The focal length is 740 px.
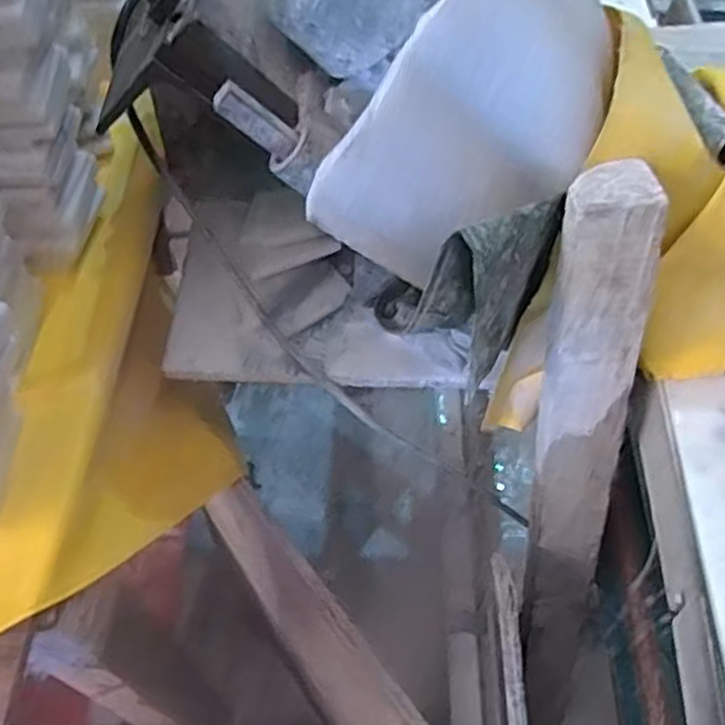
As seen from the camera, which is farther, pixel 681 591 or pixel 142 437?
pixel 142 437

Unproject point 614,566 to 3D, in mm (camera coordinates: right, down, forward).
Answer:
(292, 239, 856)

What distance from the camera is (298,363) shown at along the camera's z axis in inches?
29.58

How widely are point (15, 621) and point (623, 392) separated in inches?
20.45

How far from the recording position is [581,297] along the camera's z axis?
1.919ft

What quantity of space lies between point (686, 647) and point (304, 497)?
0.96 meters

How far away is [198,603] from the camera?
1.31 meters

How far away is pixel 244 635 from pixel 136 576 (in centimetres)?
35.6

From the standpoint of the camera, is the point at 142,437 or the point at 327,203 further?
the point at 142,437

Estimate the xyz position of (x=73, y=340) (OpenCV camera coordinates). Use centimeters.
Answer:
(-26.8, -1.9, 67.5)

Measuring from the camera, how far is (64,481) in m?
0.58

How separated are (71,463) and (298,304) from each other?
290 mm

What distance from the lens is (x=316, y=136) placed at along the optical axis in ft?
1.81

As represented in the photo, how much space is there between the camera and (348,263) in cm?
81.9

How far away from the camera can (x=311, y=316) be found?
774 mm

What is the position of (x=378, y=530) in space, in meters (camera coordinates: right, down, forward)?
(0.030, 0.332, 1.428)

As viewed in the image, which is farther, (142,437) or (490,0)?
(142,437)

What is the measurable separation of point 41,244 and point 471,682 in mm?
819

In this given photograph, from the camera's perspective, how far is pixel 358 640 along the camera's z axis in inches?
26.96

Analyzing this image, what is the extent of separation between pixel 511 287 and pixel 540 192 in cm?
7.8

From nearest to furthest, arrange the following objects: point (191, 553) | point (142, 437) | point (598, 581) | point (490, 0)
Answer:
1. point (490, 0)
2. point (142, 437)
3. point (598, 581)
4. point (191, 553)

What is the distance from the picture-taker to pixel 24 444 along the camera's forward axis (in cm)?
60.6

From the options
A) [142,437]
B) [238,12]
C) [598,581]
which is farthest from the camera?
[598,581]
